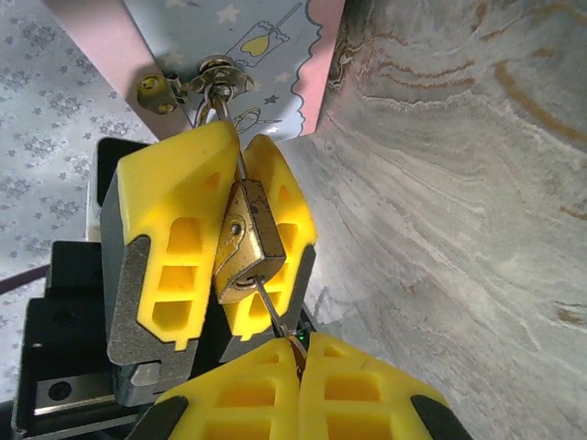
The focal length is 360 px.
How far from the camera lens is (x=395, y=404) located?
0.198 ft

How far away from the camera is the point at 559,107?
5.9 centimetres

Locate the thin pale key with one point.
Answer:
(273,307)

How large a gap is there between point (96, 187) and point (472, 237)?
0.509 feet

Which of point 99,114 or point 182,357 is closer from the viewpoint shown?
point 182,357

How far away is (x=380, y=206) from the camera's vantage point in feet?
0.47

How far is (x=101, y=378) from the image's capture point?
4.62 inches

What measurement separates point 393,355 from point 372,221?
7.3 centimetres

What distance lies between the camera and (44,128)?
0.63 meters

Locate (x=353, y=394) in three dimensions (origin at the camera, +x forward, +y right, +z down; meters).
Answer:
(0.073, 0.012, 0.036)

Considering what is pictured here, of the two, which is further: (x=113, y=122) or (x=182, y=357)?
(x=113, y=122)

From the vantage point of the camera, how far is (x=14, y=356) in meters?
0.69

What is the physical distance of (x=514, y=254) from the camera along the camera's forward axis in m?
0.08

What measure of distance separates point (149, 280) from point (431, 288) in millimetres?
88

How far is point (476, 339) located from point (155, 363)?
0.308ft

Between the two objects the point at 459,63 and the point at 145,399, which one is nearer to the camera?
the point at 459,63

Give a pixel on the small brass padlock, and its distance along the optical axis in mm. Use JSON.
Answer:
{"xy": [244, 240], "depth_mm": 96}

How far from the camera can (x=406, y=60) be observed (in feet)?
0.32

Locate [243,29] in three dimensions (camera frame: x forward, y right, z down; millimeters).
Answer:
(110, -16, -59)
